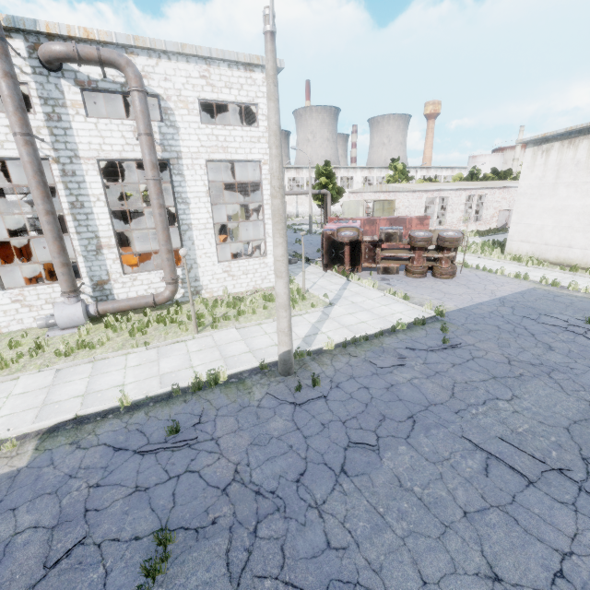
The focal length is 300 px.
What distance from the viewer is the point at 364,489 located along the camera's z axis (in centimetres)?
556

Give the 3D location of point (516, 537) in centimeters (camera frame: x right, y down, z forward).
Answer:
(354, 388, 471)

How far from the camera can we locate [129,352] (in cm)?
1062

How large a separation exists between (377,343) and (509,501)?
19.3ft

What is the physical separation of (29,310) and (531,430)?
1827cm

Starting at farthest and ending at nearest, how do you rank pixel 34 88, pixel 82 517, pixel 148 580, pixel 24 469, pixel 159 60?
pixel 159 60
pixel 34 88
pixel 24 469
pixel 82 517
pixel 148 580

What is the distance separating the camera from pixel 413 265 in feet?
60.6

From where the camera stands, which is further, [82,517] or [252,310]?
[252,310]

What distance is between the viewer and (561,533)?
4.75 meters

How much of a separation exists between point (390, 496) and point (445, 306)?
1046 centimetres

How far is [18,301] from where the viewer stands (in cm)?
1266

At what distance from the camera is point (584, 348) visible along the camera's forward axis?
32.8 ft

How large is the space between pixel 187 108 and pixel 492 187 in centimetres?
3551

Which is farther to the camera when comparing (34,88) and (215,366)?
(34,88)

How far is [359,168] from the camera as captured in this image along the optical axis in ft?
212

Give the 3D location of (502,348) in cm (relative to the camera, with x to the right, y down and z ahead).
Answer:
(713, 185, 1012)

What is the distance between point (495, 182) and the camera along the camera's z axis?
40.0 meters

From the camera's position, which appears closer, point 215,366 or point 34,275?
point 215,366

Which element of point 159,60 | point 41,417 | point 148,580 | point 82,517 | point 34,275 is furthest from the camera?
point 34,275

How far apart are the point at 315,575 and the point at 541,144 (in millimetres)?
26224

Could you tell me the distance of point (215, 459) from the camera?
20.6 ft

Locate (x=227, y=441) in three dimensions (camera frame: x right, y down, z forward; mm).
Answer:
(-1549, 3341, 6746)

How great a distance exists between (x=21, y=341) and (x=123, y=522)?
10.7 m
